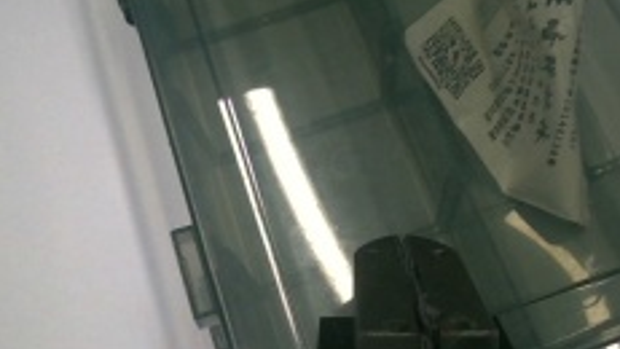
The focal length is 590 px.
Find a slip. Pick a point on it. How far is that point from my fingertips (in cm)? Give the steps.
Where the fingertips would meet: at (396, 281), depth ≈ 11.2 cm
Slip: at (522, 73), depth ≈ 17.8 cm
Forward = object depth - fingertip depth = 17.8 - 11.2 = 6.6 cm
Right of the fingertips ≈ 4.4 cm
Down from the fingertips ≈ -6.0 cm
Straight-line distance = √(forward² + right² + down²) = √(6.6² + 4.4² + (-6.0)²) = 9.9 cm
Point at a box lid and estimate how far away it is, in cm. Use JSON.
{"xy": [347, 100], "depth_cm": 20.0}
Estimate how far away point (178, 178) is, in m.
0.195
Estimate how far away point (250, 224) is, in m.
0.188
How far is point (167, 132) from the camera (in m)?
0.192
